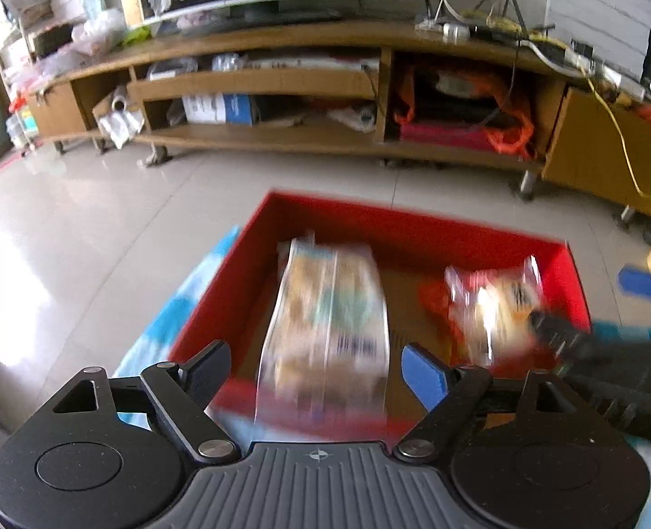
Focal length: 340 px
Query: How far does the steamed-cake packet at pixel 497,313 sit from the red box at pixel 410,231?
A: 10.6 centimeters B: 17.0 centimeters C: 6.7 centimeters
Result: A
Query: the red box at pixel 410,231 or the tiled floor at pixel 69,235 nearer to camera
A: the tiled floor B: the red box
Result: B
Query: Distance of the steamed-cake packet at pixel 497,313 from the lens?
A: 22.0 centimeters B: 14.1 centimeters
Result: A
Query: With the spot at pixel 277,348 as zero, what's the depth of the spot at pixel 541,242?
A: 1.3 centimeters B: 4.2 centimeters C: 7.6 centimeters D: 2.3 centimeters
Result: C
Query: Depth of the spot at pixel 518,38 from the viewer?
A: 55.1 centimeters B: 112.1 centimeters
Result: A
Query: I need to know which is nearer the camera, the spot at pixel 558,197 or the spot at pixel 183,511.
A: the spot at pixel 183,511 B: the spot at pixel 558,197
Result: A
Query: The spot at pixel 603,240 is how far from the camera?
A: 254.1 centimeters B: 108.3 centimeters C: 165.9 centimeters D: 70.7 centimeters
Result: D
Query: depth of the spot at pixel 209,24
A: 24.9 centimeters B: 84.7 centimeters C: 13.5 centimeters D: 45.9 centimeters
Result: B
